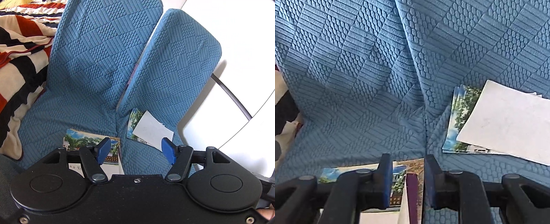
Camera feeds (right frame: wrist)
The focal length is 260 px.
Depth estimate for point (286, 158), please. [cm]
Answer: approx. 59.9 cm
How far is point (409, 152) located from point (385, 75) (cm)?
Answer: approx. 19.3 cm
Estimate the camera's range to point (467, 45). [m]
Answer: approx. 0.505 m
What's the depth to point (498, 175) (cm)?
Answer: approx. 42.2 cm
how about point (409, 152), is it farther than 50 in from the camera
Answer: no
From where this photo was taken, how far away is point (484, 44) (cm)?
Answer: approx. 50.1 cm
